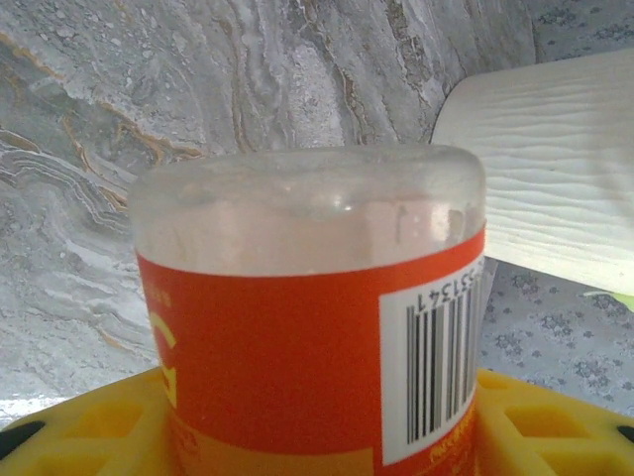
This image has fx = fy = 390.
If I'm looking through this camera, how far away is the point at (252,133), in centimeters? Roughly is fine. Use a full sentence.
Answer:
In camera coordinates, the point at (252,133) has a depth of 27 cm.
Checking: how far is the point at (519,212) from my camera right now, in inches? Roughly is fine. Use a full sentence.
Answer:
The depth of the point at (519,212) is 15 in.
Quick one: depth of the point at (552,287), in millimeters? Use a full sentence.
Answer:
The point at (552,287) lies at roughly 686 mm from the camera.
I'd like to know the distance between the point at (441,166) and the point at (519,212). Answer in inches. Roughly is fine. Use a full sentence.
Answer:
Going straight from the point at (441,166) to the point at (519,212) covers 14 in.
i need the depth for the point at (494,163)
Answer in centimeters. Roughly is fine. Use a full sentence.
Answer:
From the lens, the point at (494,163) is about 38 cm away.
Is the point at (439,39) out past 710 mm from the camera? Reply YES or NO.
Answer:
NO.
